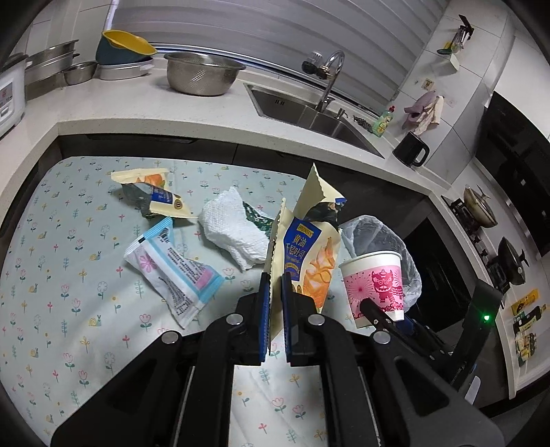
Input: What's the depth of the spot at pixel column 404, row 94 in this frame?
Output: Depth: 0.996 m.
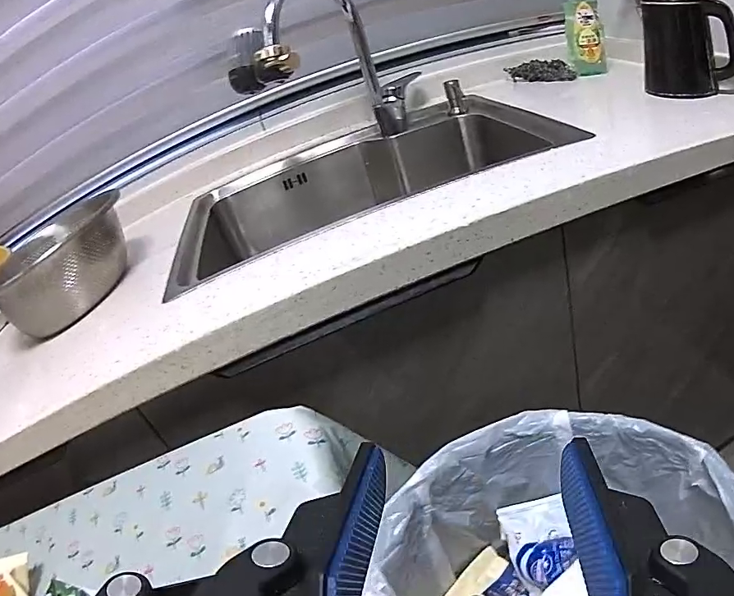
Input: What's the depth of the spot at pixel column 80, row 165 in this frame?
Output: Depth: 0.920 m.
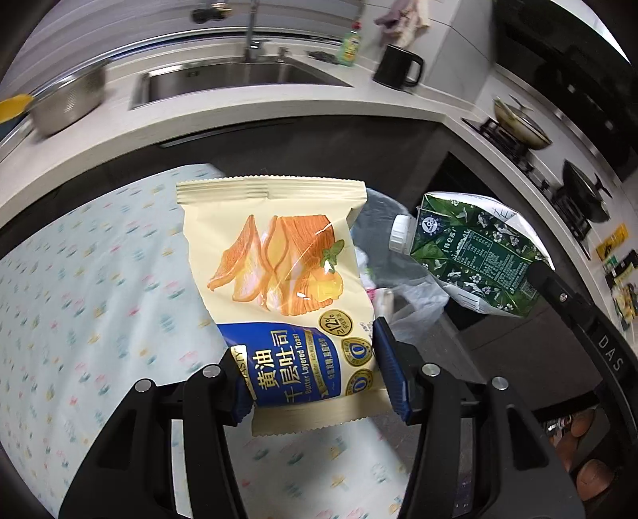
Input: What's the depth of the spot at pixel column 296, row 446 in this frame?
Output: Depth: 0.167 m.
